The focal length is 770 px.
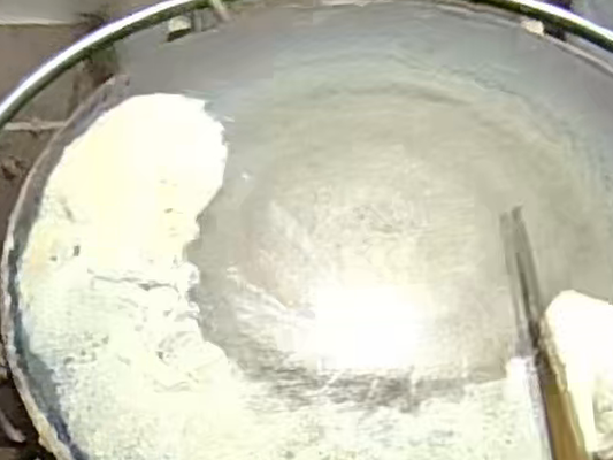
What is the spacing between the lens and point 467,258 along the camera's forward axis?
661 mm

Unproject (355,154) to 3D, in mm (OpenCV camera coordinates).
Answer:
(45, -66, 730)

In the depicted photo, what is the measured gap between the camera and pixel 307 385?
579mm

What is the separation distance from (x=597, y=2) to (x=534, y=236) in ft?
1.783

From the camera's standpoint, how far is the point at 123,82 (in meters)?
0.799

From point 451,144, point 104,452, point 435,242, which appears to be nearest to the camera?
point 104,452

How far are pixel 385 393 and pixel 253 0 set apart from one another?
50.8 cm

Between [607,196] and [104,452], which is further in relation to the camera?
[607,196]

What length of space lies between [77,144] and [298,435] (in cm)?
37.1

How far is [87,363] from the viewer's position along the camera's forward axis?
1.937 feet

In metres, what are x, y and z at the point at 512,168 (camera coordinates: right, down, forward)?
(0.187, -0.052, 0.725)

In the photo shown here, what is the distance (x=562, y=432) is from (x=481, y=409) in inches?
2.40

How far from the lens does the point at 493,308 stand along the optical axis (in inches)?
24.77

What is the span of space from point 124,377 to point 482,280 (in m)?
0.303

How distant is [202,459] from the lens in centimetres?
53.9

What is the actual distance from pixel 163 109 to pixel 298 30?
0.169 m

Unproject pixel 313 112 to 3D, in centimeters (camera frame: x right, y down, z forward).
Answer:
(0.5, -11.0, 76.6)

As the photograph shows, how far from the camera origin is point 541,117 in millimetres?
779

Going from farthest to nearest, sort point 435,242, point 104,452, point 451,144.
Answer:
point 451,144
point 435,242
point 104,452

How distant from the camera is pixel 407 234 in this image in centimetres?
67.8

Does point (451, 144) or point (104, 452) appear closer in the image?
point (104, 452)

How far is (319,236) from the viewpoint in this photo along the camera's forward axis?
0.672 m

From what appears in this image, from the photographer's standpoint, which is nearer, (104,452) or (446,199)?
(104,452)
